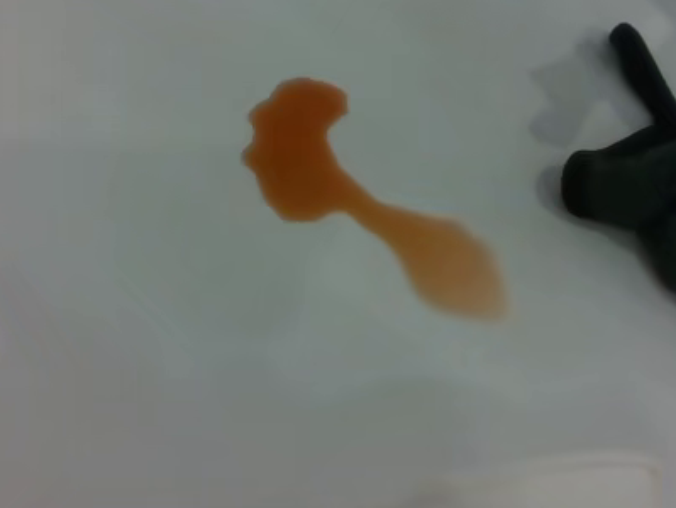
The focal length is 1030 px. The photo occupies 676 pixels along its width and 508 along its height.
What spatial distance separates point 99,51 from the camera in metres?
0.30

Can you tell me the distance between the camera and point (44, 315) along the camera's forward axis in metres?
0.24

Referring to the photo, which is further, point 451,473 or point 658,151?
point 658,151

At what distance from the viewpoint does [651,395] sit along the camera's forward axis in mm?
311

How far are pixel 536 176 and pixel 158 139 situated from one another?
13.1 centimetres

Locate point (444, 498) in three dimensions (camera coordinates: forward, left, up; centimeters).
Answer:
(26.1, -2.7, -6.1)

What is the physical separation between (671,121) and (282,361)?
19.3 centimetres

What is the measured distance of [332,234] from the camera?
29.7 cm

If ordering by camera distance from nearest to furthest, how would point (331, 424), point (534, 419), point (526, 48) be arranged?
1. point (331, 424)
2. point (534, 419)
3. point (526, 48)

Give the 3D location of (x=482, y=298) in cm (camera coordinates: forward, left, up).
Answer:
(30.6, -4.2, -1.3)

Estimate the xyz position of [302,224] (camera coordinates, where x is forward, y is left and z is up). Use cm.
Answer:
(29.4, 1.0, 0.8)

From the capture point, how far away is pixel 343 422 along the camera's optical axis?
26.1cm

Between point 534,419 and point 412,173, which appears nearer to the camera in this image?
point 534,419

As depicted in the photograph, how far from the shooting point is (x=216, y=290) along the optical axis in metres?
0.27

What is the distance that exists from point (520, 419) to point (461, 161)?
0.303 feet

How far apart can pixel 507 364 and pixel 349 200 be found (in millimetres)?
66

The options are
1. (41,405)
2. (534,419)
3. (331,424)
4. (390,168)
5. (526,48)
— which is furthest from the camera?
(526,48)

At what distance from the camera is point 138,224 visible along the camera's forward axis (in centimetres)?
27.1

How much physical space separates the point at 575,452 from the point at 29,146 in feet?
0.55

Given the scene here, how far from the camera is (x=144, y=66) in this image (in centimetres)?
30.5

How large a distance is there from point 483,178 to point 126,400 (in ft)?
0.49

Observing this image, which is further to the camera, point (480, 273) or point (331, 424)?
point (480, 273)

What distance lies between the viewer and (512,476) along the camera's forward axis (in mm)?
273
